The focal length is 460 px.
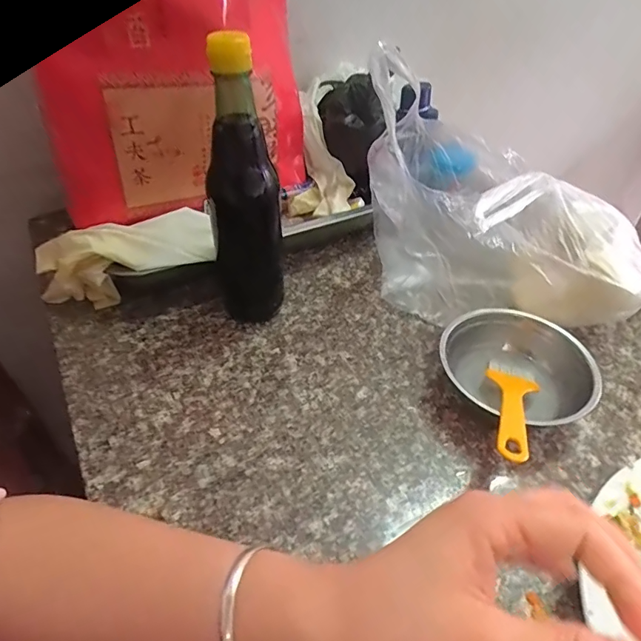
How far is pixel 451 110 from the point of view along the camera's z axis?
0.93 metres

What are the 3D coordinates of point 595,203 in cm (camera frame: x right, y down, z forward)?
(25.7, -10.9, 43.0)

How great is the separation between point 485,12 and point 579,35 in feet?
0.95

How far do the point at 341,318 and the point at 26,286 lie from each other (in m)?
0.47

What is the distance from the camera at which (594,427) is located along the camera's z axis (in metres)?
0.37

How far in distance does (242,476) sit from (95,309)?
0.841ft

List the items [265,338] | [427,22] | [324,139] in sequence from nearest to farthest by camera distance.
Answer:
[265,338]
[324,139]
[427,22]

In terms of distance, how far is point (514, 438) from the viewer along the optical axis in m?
0.30

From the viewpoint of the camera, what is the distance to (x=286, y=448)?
0.35 metres

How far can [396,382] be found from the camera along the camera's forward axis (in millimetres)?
403

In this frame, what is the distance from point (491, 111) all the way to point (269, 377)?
87.3 cm

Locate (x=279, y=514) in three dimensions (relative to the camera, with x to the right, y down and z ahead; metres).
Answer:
(-0.028, 0.133, 0.318)

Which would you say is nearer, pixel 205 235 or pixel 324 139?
pixel 205 235

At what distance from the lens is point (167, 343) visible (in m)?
0.44

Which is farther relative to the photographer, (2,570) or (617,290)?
(617,290)

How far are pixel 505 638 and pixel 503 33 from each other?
968 millimetres

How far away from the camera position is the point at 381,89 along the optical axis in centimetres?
34.3

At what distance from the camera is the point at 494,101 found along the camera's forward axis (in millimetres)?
966

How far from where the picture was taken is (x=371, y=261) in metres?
0.53

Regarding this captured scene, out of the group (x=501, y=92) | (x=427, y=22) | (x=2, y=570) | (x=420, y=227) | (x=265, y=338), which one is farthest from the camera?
(x=501, y=92)

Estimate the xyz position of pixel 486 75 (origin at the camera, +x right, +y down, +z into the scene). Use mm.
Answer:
(324, -479, 899)

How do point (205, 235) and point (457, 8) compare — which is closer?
point (205, 235)

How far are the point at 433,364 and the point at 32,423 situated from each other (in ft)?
2.02
